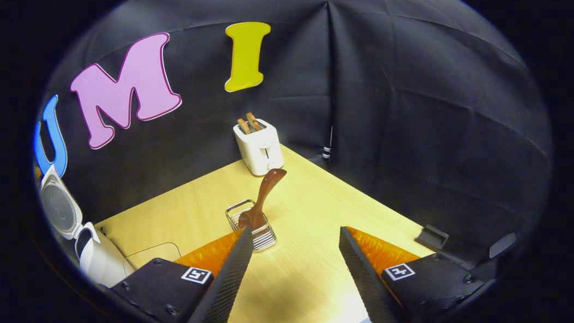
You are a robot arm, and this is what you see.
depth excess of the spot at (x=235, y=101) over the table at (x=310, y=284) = 33.2 cm
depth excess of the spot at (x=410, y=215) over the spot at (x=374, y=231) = 23.9 cm
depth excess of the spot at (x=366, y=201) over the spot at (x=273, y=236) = 9.0 cm
